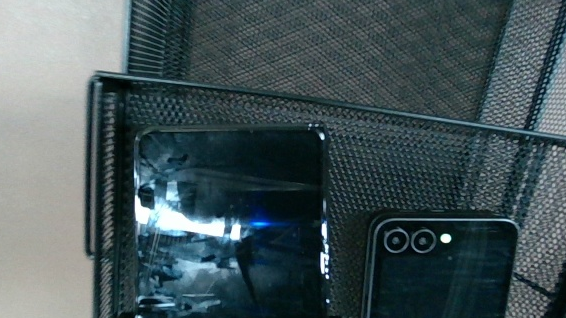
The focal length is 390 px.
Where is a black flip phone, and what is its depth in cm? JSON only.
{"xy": [439, 265], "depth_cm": 18.7}
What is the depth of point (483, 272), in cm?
18.8
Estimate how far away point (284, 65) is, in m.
0.298
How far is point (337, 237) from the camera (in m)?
0.229
